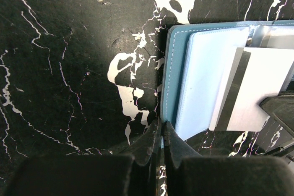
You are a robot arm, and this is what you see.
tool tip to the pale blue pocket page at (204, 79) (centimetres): 4.9
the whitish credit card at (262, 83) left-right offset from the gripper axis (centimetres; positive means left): -8.6
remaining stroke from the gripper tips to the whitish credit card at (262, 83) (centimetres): 2.8
